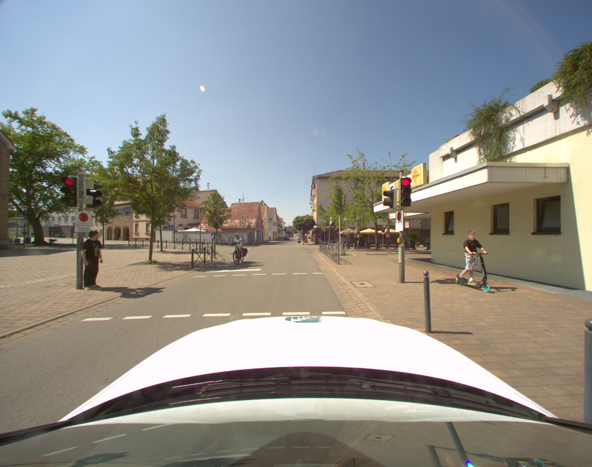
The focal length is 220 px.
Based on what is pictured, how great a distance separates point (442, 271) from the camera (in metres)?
7.95

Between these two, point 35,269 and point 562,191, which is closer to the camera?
point 562,191

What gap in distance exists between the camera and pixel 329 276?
7.62 meters

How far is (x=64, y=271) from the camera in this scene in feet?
30.3

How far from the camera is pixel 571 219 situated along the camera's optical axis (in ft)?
18.0

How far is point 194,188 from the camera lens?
12789mm

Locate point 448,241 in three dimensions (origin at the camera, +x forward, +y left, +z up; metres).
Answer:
(9.68, -6.49, -0.39)

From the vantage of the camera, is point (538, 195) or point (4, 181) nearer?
point (538, 195)

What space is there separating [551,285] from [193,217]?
166 ft

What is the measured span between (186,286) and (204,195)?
154 feet

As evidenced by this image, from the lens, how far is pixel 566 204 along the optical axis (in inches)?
220

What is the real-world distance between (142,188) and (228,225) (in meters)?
28.3

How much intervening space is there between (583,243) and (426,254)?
9.56 m

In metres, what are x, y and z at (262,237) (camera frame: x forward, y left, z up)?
(44.59, 7.52, -1.09)

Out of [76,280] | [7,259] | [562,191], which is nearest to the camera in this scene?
[562,191]

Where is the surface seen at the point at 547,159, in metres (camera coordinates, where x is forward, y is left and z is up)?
(6.02, -6.72, 1.96)

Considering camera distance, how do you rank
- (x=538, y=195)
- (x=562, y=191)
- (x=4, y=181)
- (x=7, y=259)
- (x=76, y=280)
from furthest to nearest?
1. (x=4, y=181)
2. (x=7, y=259)
3. (x=76, y=280)
4. (x=538, y=195)
5. (x=562, y=191)

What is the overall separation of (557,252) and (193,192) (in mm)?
15433

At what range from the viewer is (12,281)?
7.35 meters

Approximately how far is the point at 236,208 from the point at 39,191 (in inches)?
1010

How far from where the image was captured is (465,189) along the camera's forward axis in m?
6.75

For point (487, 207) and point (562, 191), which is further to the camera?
point (487, 207)

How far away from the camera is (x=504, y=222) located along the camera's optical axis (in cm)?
732
